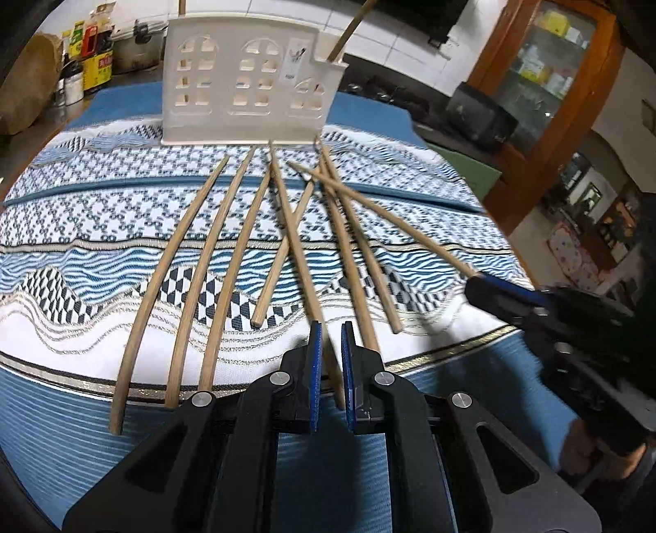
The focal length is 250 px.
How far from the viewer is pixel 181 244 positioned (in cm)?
14.9

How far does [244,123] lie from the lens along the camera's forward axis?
0.223m

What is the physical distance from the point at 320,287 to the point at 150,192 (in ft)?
0.533

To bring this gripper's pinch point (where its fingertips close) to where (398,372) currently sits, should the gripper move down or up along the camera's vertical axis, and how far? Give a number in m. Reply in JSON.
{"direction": "down", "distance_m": 0.033}

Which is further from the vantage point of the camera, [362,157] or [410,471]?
[362,157]

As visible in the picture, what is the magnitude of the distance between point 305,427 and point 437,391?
0.115 m

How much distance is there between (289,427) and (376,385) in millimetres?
31

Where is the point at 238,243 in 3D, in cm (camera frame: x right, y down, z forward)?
(-6.1, -1.4, 15.9)

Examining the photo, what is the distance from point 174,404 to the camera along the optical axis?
0.304 feet

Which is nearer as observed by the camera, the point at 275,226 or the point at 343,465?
the point at 343,465

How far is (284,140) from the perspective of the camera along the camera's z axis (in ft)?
0.853

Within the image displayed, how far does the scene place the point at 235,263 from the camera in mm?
149

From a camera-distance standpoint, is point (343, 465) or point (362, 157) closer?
point (343, 465)

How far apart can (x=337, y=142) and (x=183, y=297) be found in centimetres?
26.4

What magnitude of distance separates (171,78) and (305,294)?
23.5cm

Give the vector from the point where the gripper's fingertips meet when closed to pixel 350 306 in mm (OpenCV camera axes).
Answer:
(13, -8, 34)

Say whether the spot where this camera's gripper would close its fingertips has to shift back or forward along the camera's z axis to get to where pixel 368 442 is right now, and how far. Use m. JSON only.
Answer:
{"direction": "back", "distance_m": 0.018}

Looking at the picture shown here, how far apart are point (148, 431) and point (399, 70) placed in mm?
1391

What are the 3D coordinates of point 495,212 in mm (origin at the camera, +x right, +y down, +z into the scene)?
(816, -259, 1041)

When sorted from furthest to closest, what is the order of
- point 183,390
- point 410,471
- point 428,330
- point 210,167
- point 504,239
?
point 504,239
point 210,167
point 428,330
point 183,390
point 410,471

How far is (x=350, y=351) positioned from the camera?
0.311 feet

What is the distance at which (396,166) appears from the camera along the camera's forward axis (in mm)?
307

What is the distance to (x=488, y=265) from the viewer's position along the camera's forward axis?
25.1 cm

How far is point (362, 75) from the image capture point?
89.7cm

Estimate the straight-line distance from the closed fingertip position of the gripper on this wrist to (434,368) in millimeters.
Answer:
83

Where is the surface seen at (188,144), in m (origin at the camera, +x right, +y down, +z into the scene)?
(-0.151, -0.128, 0.215)

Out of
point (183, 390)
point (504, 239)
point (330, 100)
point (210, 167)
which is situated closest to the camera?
point (183, 390)
